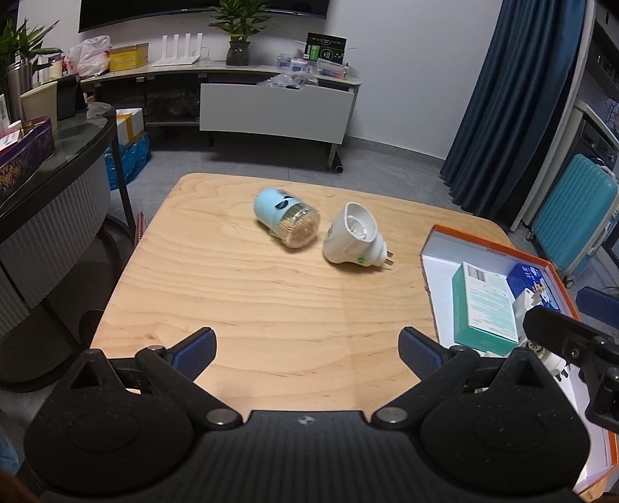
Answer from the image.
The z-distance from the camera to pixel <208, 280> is 0.27 m.
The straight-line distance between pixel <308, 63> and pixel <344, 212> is 1.16 m.
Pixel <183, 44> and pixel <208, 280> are 1.44 m apart.
